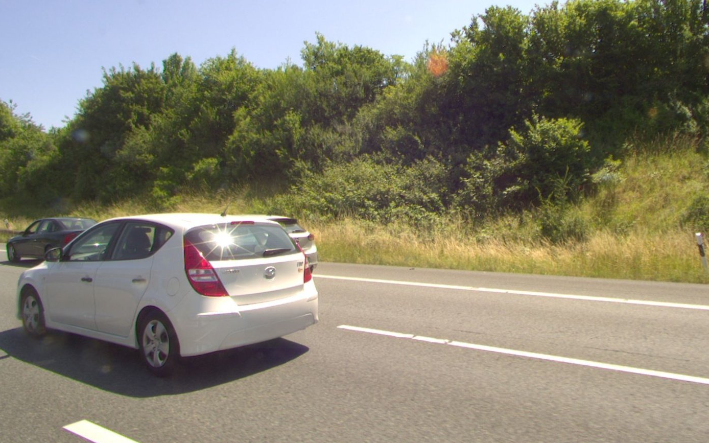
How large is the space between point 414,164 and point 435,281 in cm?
1246

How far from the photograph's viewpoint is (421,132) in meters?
24.3

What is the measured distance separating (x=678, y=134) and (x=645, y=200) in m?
4.17

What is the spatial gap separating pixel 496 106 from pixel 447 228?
313 inches

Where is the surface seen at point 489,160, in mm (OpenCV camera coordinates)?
(5891, -2569, 21382)

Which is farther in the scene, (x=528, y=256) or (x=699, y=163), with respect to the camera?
(x=699, y=163)

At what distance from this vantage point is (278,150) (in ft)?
89.9

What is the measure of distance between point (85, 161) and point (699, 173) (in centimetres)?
3969

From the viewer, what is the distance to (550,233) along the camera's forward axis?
1584 cm

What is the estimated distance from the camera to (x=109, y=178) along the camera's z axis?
1440 inches

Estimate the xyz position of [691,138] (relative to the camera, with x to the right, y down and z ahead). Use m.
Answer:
(12.93, -3.08, 18.29)

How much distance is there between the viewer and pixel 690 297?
8.46 metres

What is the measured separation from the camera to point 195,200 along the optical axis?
1223 inches

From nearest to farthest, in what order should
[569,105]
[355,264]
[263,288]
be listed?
[263,288]
[355,264]
[569,105]

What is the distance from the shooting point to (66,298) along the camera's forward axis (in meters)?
5.87

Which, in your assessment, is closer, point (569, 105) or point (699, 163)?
point (699, 163)

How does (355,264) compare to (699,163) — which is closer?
(355,264)

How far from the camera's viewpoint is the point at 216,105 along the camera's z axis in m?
35.4

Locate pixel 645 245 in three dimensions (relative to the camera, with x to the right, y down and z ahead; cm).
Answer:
(688, 55, 1139)

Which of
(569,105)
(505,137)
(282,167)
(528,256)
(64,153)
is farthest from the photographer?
(64,153)

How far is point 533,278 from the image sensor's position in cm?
1122

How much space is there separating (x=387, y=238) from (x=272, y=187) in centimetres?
1394

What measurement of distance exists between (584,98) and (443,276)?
615 inches
